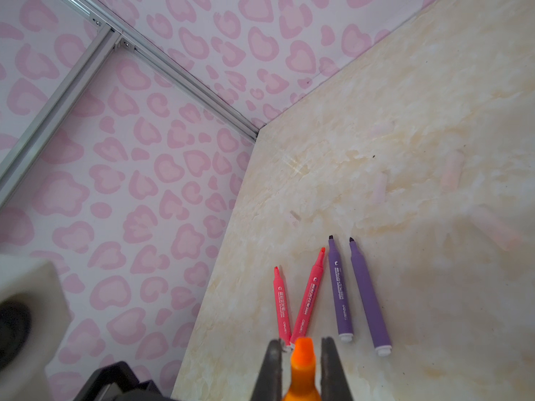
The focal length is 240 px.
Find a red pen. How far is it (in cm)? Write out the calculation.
Location: (280, 294)
Endpoints: (278, 267), (286, 346)
Size in the image = √((286 − 278)² + (346 − 267)²) = 79 px
Actual size ≈ 11.1 cm
Distance from the camera = focal length × actual size / size in the image = 240 × 11.1 / 79 = 33.7 cm
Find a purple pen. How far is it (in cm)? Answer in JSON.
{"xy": [371, 307], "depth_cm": 24.2}
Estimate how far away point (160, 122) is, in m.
0.63
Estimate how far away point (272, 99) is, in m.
0.67
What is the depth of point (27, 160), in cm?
44.0
